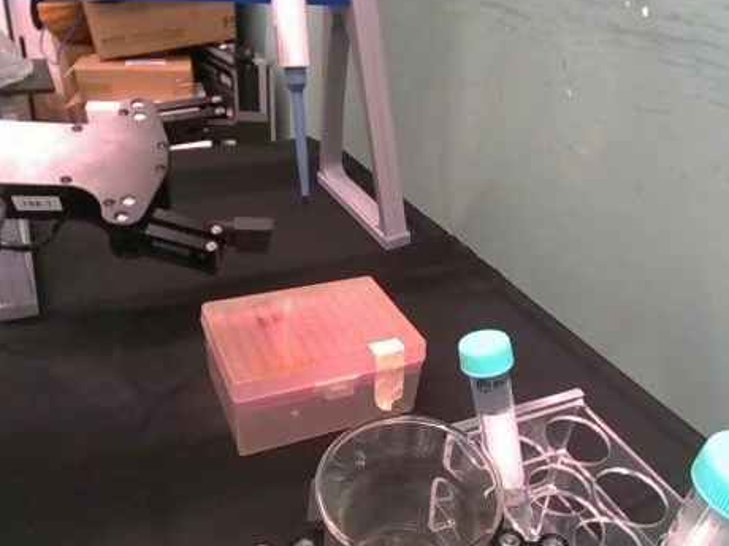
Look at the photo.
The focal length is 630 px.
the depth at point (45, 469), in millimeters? 332
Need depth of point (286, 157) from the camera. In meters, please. 0.740
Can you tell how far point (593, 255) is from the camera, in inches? 31.3
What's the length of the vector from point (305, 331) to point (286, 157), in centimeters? 40.9
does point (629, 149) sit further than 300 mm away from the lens Yes
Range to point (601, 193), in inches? 30.1
